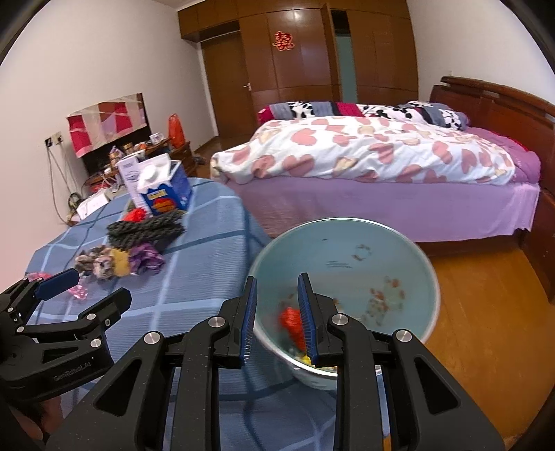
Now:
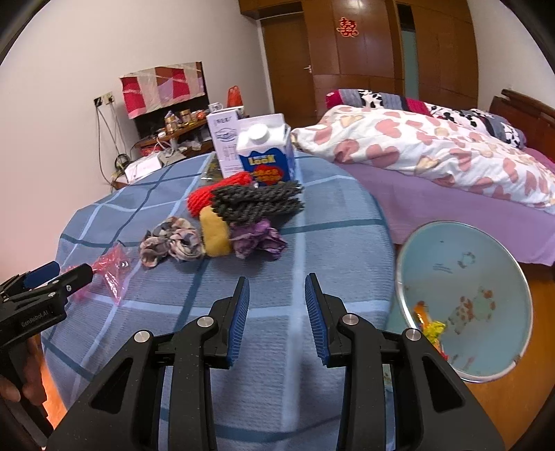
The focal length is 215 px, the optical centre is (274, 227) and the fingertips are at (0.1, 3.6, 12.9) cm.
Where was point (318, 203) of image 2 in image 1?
[197, 223]
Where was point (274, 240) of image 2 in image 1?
[153, 259]
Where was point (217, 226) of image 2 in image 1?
[123, 253]
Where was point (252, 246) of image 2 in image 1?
[137, 265]
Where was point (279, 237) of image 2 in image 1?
[156, 256]
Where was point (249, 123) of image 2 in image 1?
[145, 165]
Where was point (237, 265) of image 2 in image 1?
[134, 281]
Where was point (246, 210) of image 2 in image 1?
[125, 239]
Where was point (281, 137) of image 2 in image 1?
[167, 174]
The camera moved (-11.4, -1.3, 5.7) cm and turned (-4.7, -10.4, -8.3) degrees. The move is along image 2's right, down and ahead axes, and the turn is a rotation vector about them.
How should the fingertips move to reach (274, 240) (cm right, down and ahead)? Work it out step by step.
Match in image 1: (153, 259)
Lens distortion: too large to triangulate
Depth by eye: about 21.7 cm
Right of the camera = (x - centre x) * depth / focal length = (274 - 274) * 21.7 / 215 = 0.0 cm
Down from the camera = (y - centre y) * depth / focal length = (240 - 227) * 21.7 / 215 = 1.3 cm
Offset = (right, down, depth) - fingertips = (0.0, 1.3, 21.7) - (0.1, 3.6, 12.9) = (-0.1, -2.3, 8.8) cm
Between the fingers? no
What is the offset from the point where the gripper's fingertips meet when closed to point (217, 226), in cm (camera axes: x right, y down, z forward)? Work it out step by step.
Match in image 1: (123, 253)
Lens distortion: too large to triangulate
Depth by eye: about 24.6 cm
Right of the camera: about -6.7 cm
Down from the camera: about -0.2 cm
Offset = (right, down, depth) - fingertips = (-6.7, -0.2, 24.6) - (0.1, 3.6, 12.9) = (-6.8, -3.8, 11.7) cm
Between the fingers? no
